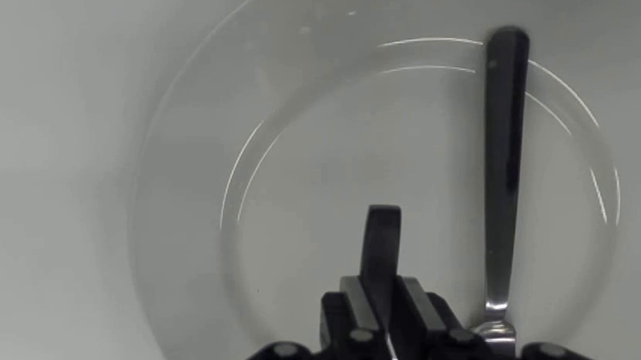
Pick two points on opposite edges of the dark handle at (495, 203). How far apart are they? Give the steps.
True span ~ 13.2 cm
Edge pixels: (486, 319), (509, 27)
Span in pixels = sqrt((509 - 486)**2 + (319 - 27)**2) = 293 px
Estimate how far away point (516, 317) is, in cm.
25.8
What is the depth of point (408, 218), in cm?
24.2
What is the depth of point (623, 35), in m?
0.202
